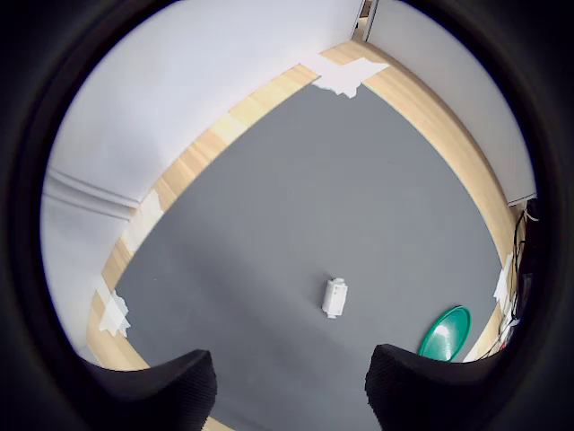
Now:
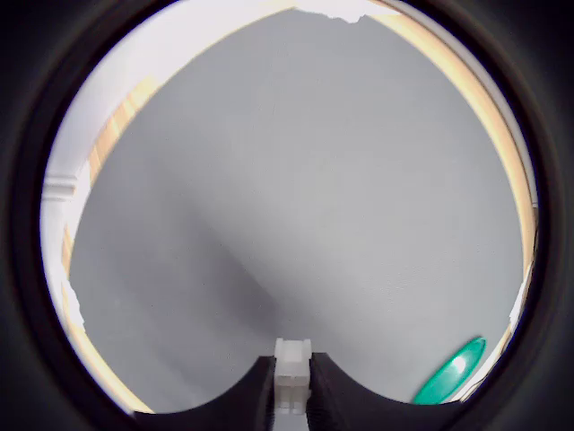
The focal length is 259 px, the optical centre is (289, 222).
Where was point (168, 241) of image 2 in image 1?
[252, 247]
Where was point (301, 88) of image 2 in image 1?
[327, 156]
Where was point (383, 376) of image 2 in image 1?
[385, 328]
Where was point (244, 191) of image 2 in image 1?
[301, 218]
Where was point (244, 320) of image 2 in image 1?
[301, 291]
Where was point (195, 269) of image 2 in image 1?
[272, 263]
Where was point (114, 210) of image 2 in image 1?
[200, 229]
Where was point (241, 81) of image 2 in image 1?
[291, 149]
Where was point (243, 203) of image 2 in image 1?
[300, 224]
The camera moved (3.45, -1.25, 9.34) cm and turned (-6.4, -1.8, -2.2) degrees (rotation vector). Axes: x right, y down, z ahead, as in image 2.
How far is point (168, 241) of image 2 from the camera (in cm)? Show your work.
In image 1: (252, 247)
Lens distortion: too large to triangulate
Depth ≈ 10.8 cm
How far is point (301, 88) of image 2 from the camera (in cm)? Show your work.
In image 1: (327, 156)
Lens distortion: too large to triangulate
Depth ≈ 10.3 cm
